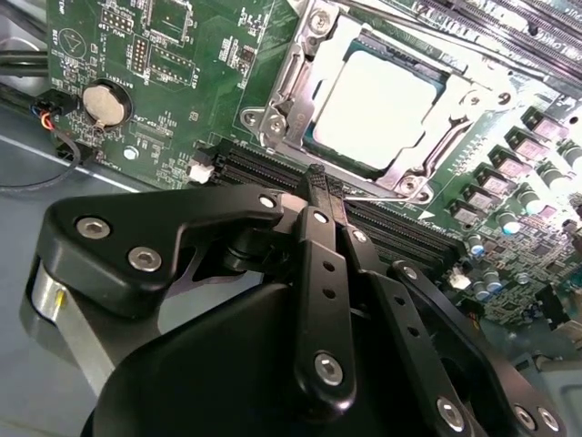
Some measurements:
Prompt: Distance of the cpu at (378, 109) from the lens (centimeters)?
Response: 15.1cm

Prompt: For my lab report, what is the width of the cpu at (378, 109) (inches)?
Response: 1.7in

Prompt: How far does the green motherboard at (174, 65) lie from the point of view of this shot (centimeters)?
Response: 15.9cm

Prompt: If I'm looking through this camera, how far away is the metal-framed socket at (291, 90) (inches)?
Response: 6.0in

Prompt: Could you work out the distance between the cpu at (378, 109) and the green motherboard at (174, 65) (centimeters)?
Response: 9.1cm

